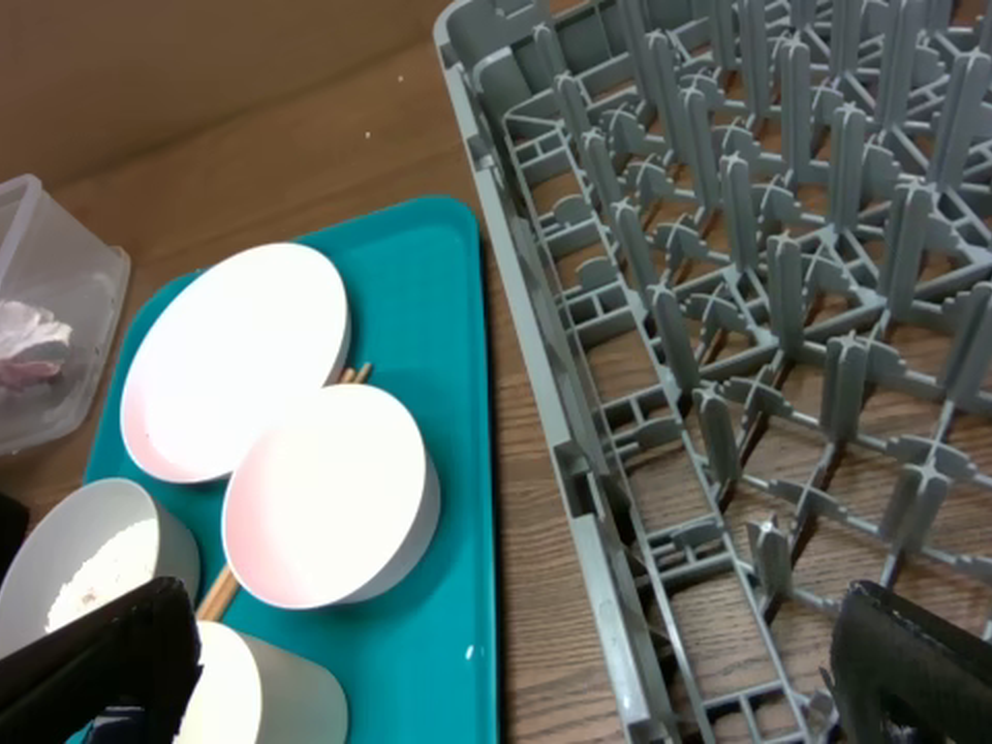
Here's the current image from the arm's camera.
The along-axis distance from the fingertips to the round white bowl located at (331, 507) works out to 24 centimeters.
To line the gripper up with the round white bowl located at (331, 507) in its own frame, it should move 10 centimeters left and 16 centimeters down.
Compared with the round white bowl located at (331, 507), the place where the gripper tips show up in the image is lower.
